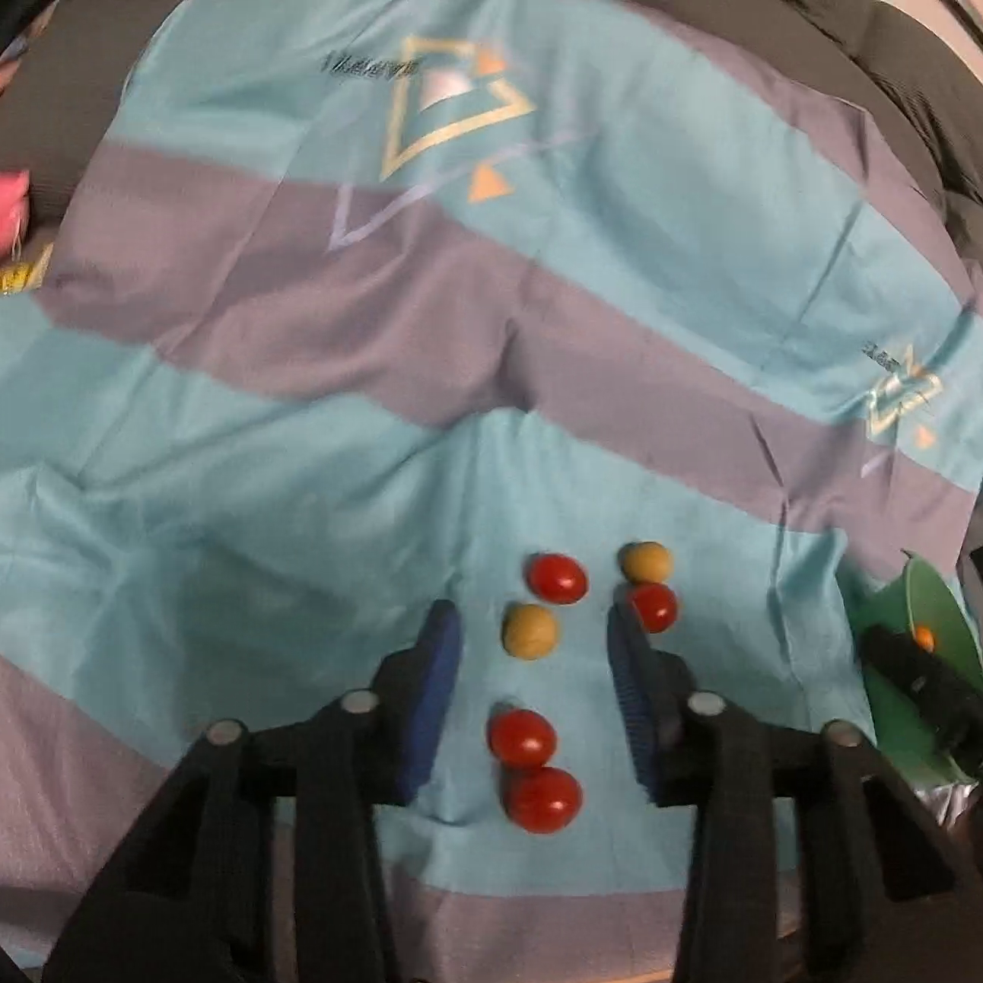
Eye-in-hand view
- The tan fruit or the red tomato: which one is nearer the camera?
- the tan fruit
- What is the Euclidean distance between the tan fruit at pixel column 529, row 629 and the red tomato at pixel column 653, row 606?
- 3 in
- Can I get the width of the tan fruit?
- 1 in
